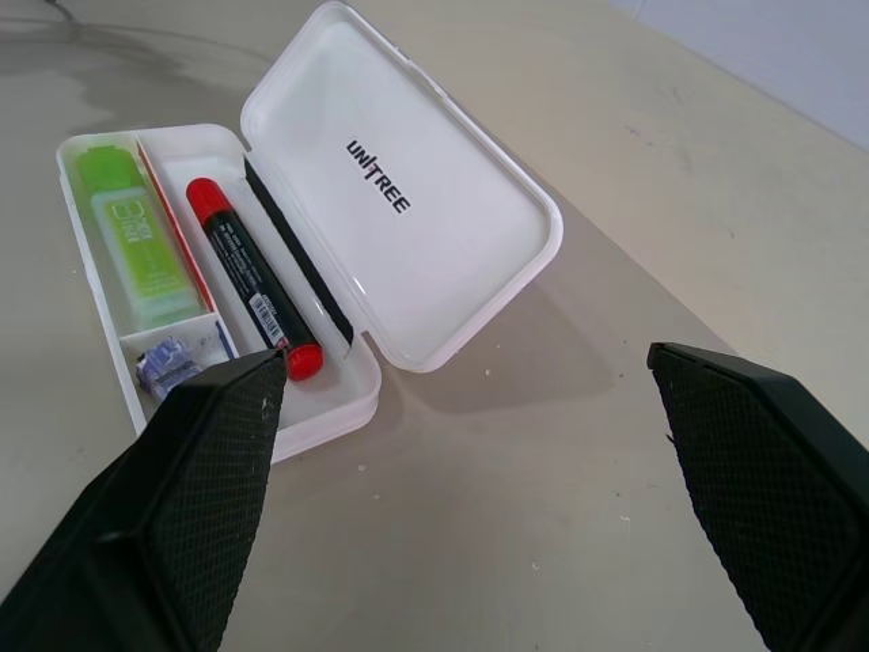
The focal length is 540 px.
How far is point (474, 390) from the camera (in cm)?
23.9
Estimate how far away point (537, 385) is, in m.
0.249
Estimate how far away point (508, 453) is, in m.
0.221
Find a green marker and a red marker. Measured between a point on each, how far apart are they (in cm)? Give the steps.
Green marker: at (160, 292), depth ≈ 22.4 cm
Red marker: at (281, 326), depth ≈ 21.5 cm
Gap across the image ≈ 5.5 cm
Depth gap = 22.4 - 21.5 = 0.9 cm
Straight-line distance = √(gap across the image² + depth gap²) = √(5.5² + 0.9²) = 5.6 cm
